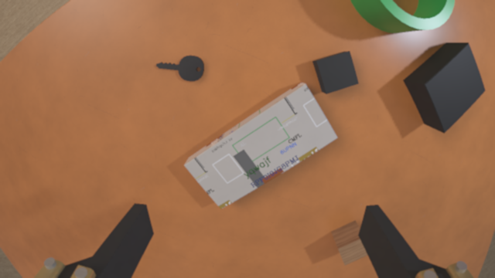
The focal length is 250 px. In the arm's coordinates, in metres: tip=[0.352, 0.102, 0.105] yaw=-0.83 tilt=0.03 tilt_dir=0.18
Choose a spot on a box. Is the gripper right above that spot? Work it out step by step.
Box: at (261, 147)
Spot straight below the gripper: (254, 142)
Offset right in the image ≈ 0.007 m
Offset up in the image ≈ -0.003 m
Image right, in the arm's axes = (cos(yaw), sin(yaw)) = (cos(-0.83), sin(-0.83)) = (0.675, -0.738)
Image up, in the arm's axes = (-sin(yaw), cos(yaw)) = (0.738, 0.675)
Move = offset right · image right + offset up · image up = 0.007 · (0.675, -0.738) + (-0.003) · (0.738, 0.675) = (0.003, -0.007) m
Goal = tip + move = (0.352, 0.102) + (0.003, -0.007) = (0.355, 0.095) m
Distance to move = √(0.003² + (-0.007)²) = 0.008 m
Lined up (within 0.02 m)? 0.008 < 0.02, so yes
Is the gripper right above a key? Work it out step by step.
Key: at (186, 68)
Spot straight below the gripper: (254, 142)
Offset right in the image ≈ -0.059 m
Offset up in the image ≈ 0.064 m
Image right, in the arm's axes = (cos(yaw), sin(yaw)) = (cos(-0.83), sin(-0.83)) = (0.675, -0.738)
Image up, in the arm's axes = (-sin(yaw), cos(yaw)) = (0.738, 0.675)
Move = offset right · image right + offset up · image up = -0.059 · (0.675, -0.738) + 0.064 · (0.738, 0.675) = (0.007, 0.087) m
Goal = tip + move = (0.352, 0.102) + (0.007, 0.087) = (0.359, 0.189) m
Distance to move = √(0.007² + 0.087²) = 0.087 m
Lined up (within 0.02 m)? 0.087 ≥ 0.02, so no
